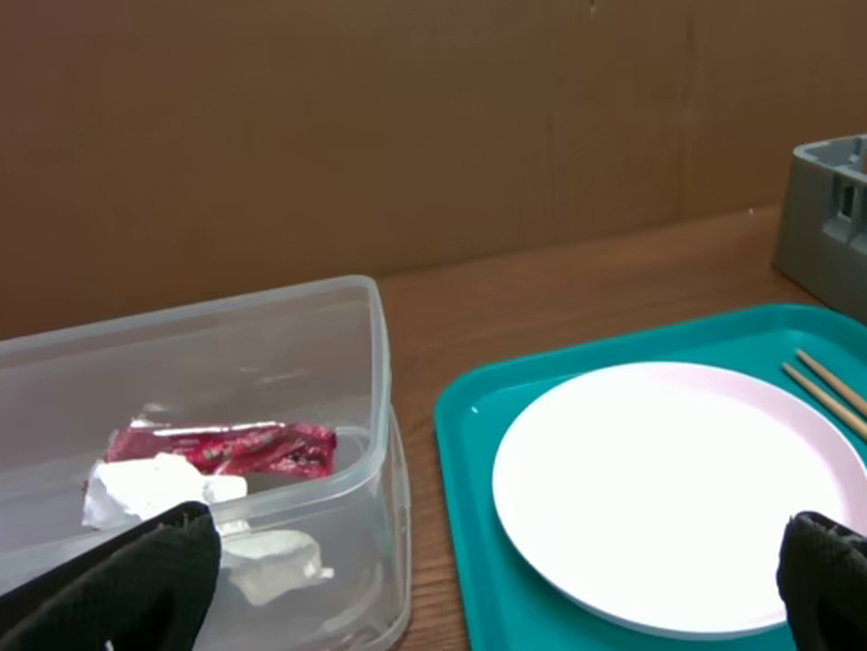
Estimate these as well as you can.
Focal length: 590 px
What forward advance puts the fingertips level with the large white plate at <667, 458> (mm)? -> ~195 mm
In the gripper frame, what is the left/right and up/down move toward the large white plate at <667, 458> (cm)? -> Right by 9.4 cm, then down by 14.0 cm
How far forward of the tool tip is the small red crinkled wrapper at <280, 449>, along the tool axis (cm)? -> ~19.5 cm
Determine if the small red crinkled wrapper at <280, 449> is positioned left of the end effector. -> Yes
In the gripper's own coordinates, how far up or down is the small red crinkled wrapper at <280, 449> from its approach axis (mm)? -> Down by 135 mm
